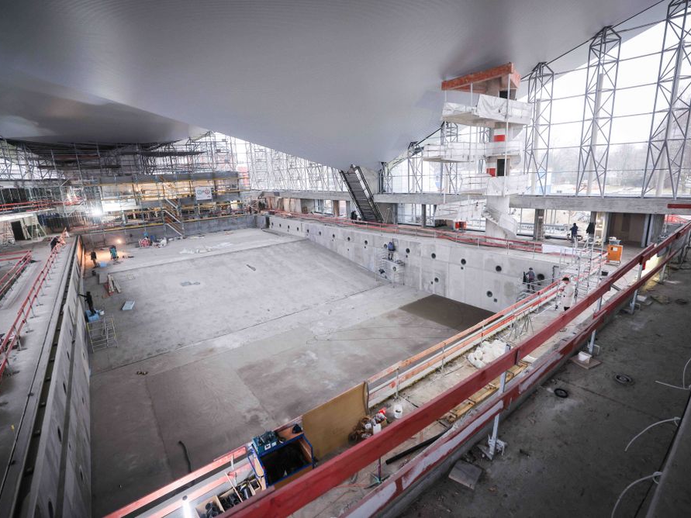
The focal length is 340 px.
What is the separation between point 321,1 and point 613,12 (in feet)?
37.7

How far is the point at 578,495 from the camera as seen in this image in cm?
223

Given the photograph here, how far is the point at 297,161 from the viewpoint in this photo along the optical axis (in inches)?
1422

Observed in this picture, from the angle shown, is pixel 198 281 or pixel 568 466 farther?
pixel 198 281

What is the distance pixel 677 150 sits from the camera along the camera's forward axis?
13566 millimetres

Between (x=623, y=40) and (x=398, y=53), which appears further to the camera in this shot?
(x=623, y=40)

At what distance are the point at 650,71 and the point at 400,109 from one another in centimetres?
988

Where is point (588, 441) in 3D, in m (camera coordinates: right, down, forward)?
(1.83, 1.38, 2.65)

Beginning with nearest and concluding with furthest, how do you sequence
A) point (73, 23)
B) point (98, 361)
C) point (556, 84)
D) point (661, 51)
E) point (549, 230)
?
point (73, 23), point (98, 361), point (661, 51), point (556, 84), point (549, 230)

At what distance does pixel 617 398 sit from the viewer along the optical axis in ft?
10.2

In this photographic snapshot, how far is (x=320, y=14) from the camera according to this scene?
346 inches

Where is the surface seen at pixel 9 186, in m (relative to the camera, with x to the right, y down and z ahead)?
(-23.22, -5.01, 22.85)

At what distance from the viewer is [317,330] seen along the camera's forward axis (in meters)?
13.2

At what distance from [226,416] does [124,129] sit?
2972cm

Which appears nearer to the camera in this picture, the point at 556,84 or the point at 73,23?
the point at 73,23

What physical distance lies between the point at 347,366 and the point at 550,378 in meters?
7.88

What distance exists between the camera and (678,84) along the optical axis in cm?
1328

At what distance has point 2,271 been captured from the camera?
11.8 metres

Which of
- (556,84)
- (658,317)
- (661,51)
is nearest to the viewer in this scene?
(658,317)

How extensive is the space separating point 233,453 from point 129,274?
15.4 metres

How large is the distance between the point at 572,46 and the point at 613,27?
1.39 m

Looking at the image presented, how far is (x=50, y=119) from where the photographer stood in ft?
74.4

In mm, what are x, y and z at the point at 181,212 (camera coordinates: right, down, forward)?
(-14403, -4107, 29393)
